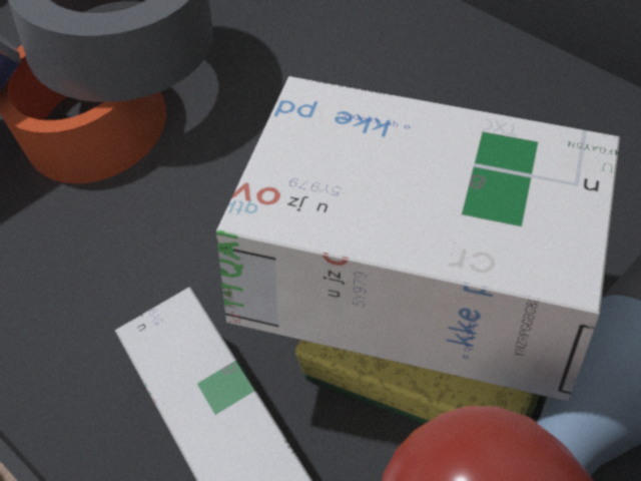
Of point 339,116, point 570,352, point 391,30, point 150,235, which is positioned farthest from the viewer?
point 391,30

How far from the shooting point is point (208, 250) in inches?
22.15

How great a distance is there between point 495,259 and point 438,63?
0.256 meters

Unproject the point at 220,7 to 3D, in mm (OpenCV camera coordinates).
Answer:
(-69, -161, 681)

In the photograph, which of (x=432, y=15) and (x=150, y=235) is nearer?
(x=150, y=235)

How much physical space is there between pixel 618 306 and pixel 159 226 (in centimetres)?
27.0

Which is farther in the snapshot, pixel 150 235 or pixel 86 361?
pixel 150 235

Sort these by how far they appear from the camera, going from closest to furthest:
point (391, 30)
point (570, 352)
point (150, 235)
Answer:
point (570, 352)
point (150, 235)
point (391, 30)

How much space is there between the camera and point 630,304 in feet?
1.425

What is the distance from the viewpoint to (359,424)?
0.486 metres

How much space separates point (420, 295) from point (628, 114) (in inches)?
9.52

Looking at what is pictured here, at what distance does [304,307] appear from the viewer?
1.381ft

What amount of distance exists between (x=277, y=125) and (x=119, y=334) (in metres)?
0.133

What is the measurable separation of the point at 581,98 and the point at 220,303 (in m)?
0.243

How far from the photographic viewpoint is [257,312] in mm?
433

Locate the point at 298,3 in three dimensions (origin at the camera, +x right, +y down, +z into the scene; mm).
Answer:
(-15, -161, 670)

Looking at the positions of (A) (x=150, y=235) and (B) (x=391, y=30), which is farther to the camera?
(B) (x=391, y=30)

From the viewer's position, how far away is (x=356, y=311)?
1.355 feet

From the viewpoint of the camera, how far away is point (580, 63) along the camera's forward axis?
0.597 meters

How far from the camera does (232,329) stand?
0.529m

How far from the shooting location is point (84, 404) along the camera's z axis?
1.699ft

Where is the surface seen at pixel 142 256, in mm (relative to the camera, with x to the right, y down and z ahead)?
(-102, 9, 568)

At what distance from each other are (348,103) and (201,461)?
174 mm
